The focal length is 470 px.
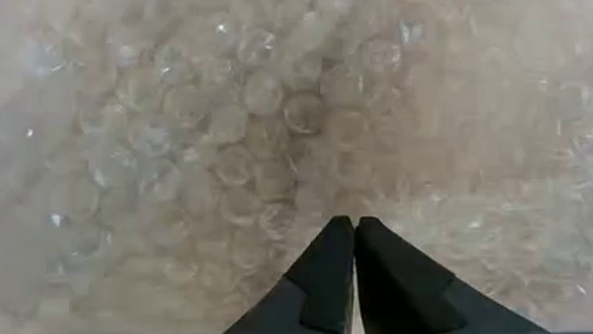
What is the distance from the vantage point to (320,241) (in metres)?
0.089

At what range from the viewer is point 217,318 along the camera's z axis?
0.112 m

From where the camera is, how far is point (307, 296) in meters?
0.068

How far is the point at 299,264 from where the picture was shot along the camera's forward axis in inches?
3.12

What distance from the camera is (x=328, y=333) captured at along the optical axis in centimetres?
5.8
